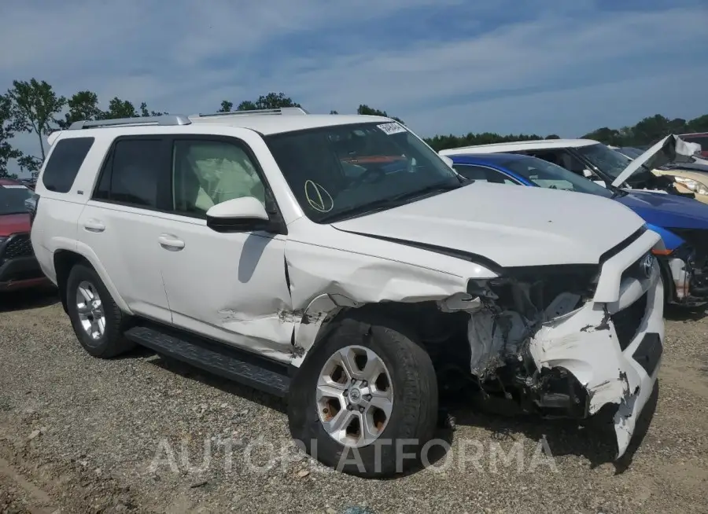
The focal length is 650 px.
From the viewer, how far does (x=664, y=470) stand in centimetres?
335

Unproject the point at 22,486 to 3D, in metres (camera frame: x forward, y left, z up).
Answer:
(3.66, 1.88, -1.30)

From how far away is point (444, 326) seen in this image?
11.8ft

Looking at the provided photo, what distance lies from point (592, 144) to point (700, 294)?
11.3ft

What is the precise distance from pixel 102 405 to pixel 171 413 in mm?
623

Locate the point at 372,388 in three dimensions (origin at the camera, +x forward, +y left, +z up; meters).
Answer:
(3.41, -0.10, -0.69)

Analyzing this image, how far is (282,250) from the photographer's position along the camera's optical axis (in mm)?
3701

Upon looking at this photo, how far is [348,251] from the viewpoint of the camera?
11.2ft

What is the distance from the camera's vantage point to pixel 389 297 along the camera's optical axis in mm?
3246

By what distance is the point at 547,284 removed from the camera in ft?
10.6

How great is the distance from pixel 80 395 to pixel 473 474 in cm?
309

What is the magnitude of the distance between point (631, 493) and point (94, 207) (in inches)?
170

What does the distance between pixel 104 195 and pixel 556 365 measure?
382 centimetres

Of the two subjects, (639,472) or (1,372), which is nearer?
(639,472)

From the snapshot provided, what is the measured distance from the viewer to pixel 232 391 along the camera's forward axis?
187 inches

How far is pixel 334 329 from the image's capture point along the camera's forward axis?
3.53 m

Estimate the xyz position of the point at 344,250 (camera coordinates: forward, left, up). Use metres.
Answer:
(3.44, 0.05, 0.04)

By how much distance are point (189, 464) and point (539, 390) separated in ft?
6.66

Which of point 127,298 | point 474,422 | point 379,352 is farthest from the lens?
point 127,298

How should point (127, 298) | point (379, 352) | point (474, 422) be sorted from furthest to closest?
point (127, 298)
point (474, 422)
point (379, 352)

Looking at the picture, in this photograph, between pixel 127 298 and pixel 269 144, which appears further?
pixel 127 298

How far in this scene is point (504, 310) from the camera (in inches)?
126
